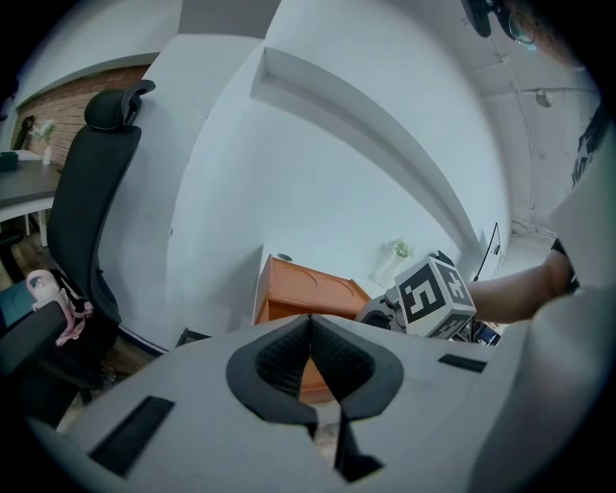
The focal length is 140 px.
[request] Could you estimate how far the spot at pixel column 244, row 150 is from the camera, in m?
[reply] 0.574 metres
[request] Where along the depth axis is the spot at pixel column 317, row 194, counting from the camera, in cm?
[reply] 72.4 centimetres
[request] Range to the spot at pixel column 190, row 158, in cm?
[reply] 36.2 centimetres
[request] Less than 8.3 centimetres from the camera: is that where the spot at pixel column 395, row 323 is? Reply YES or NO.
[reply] NO
